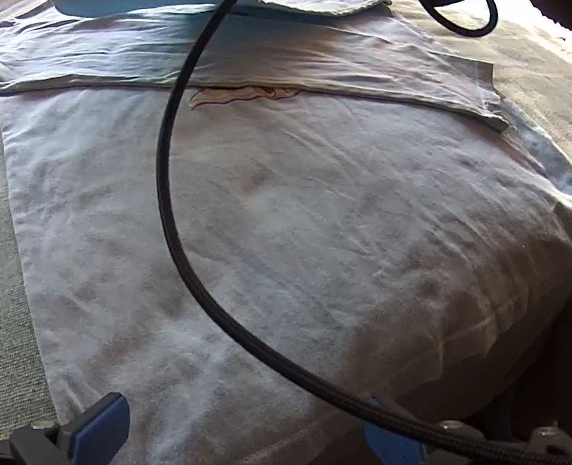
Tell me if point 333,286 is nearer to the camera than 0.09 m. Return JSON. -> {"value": false}
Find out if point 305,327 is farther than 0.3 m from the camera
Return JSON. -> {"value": false}
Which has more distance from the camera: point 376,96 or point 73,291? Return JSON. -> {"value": "point 376,96"}
